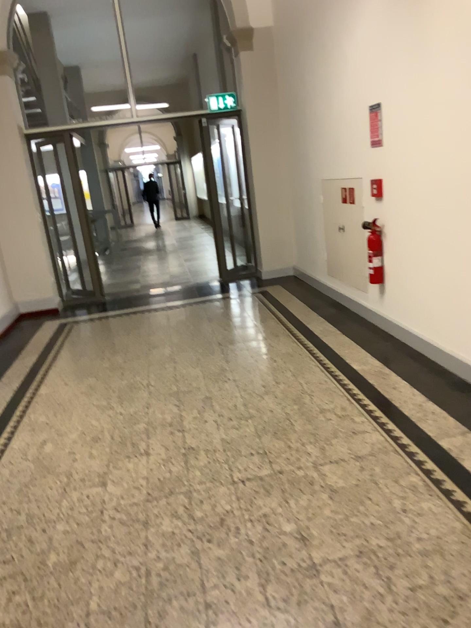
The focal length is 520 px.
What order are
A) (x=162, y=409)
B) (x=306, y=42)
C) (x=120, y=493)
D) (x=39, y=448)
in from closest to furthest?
(x=120, y=493)
(x=39, y=448)
(x=162, y=409)
(x=306, y=42)

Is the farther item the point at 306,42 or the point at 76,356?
the point at 306,42

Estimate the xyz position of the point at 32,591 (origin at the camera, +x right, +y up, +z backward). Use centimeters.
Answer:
(-75, -103, -191)

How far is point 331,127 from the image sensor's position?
4719 mm

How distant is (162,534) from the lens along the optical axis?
2.13 meters

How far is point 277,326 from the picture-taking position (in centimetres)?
478

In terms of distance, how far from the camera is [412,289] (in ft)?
12.3

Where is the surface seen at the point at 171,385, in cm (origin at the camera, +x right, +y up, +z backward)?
(-46, -52, -368)

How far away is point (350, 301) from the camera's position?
4.98m

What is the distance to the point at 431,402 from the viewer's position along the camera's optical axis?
2.94 meters

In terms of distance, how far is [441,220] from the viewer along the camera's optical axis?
3.19 m

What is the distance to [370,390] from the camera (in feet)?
10.5

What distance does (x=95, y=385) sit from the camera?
387 cm

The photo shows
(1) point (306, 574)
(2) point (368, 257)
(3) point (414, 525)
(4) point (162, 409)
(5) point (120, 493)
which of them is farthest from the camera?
(2) point (368, 257)

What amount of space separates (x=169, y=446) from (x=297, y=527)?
98cm

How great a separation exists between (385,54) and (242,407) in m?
2.55

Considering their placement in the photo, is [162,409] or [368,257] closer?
[162,409]

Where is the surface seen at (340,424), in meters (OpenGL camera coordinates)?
(0.57, -0.61, -2.83)

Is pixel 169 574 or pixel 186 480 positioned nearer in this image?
pixel 169 574

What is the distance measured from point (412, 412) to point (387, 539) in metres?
1.04

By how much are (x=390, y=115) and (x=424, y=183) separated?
627mm

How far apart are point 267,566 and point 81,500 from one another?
1.00 m

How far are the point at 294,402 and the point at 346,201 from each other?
225 centimetres
